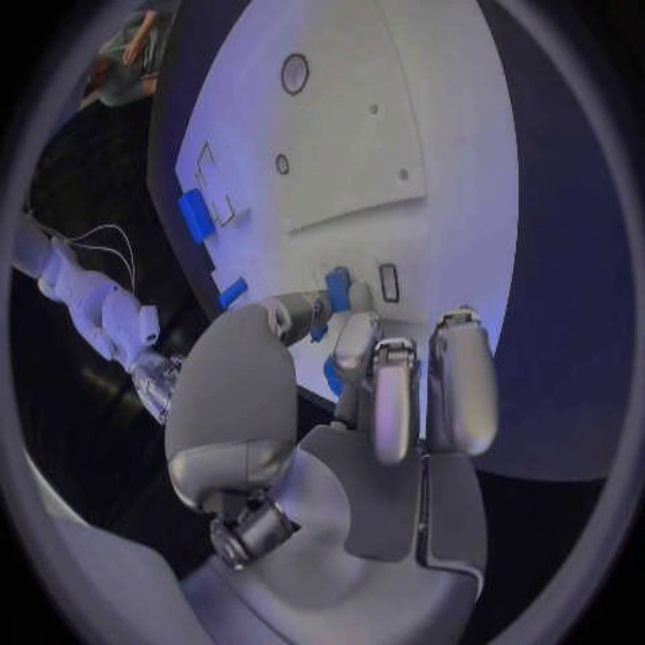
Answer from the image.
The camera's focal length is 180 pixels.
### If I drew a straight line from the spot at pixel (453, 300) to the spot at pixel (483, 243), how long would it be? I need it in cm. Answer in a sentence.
The direct distance between the spot at pixel (453, 300) and the spot at pixel (483, 243) works out to 3.7 cm.

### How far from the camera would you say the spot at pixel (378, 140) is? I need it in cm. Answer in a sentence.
The camera sees the spot at pixel (378, 140) at a depth of 7.7 cm.

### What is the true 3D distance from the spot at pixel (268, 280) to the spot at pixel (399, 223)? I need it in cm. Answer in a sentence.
The estimated distance from the spot at pixel (399, 223) to the spot at pixel (268, 280) is 15.3 cm.

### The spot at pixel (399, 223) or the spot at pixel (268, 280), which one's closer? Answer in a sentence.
Between the spot at pixel (268, 280) and the spot at pixel (399, 223), the one closer to the camera is the spot at pixel (399, 223).

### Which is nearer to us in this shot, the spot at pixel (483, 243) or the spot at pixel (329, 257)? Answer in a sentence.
Weighing the spot at pixel (483, 243) against the spot at pixel (329, 257) for camera distance, the nearer is the spot at pixel (483, 243).

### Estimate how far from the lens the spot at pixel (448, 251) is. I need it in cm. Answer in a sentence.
The spot at pixel (448, 251) appears at a camera distance of 9.3 cm.

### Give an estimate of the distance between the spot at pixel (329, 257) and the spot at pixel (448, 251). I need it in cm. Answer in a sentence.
A straight line from the spot at pixel (329, 257) to the spot at pixel (448, 251) would be 8.5 cm long.

